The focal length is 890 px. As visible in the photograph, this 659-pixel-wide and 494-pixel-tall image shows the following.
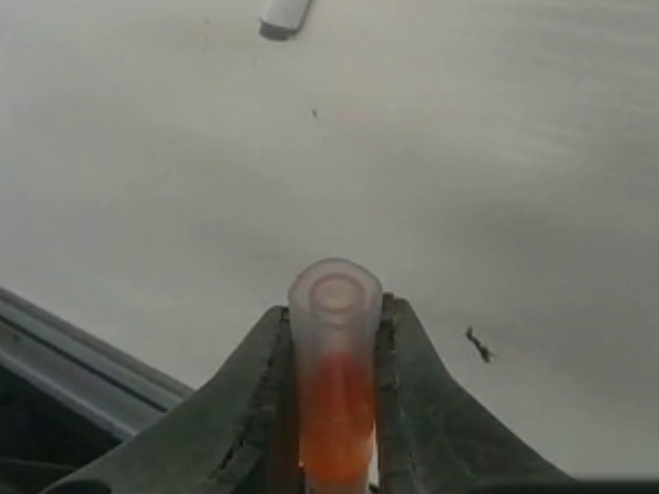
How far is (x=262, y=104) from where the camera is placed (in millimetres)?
308

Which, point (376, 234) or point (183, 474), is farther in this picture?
point (376, 234)

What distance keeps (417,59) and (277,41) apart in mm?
60

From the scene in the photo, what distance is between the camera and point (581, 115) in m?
0.22

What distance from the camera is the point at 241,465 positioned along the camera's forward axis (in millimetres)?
82

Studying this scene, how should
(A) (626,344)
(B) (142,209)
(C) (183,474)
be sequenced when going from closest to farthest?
(C) (183,474) → (A) (626,344) → (B) (142,209)

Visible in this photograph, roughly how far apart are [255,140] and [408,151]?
0.07 metres

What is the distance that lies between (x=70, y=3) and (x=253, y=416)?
12.60 inches

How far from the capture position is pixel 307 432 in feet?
0.47

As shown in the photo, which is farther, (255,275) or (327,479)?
(255,275)

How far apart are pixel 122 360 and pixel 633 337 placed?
0.27 metres

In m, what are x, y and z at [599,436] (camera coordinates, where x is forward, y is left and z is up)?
(0.247, -0.075, -0.053)

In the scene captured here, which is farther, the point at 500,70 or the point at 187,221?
the point at 187,221

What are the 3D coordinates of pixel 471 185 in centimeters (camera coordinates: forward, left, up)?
(25.4, -4.1, 1.8)

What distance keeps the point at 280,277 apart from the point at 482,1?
134mm

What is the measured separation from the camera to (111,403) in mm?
440

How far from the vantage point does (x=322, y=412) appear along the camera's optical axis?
13.9cm

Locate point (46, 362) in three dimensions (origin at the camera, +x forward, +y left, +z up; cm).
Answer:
(48.4, 15.1, -6.1)

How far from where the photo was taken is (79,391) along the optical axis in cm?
46.0

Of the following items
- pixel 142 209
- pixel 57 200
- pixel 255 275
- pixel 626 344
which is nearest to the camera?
pixel 626 344

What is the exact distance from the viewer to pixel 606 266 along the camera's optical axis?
0.23 m

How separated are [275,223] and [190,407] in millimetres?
223

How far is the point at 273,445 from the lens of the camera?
9.2cm
